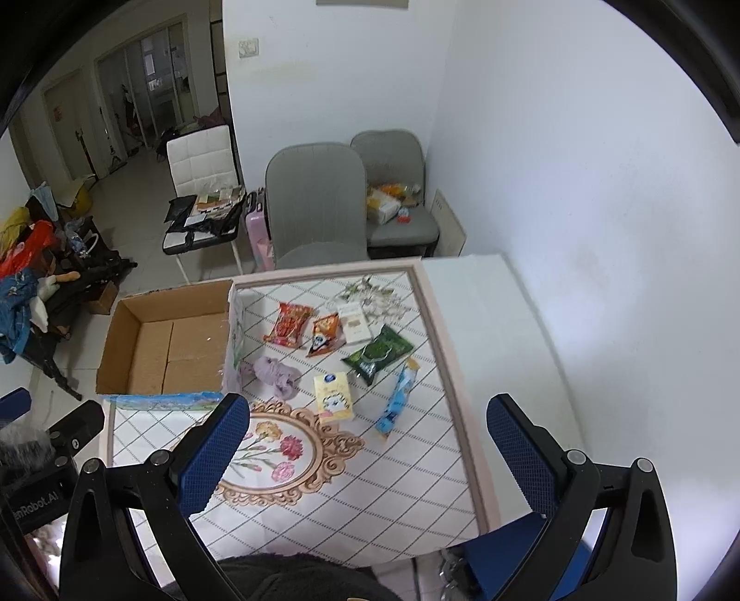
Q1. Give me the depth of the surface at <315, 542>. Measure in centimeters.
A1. 39.0 cm.

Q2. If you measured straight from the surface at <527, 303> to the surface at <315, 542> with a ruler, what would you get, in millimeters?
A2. 805 mm.

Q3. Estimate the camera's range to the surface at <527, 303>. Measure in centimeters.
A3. 74.5 cm.

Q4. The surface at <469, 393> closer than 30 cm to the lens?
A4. No.

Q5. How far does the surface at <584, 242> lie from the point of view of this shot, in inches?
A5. 20.5 in.

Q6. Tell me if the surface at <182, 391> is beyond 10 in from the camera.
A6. Yes.

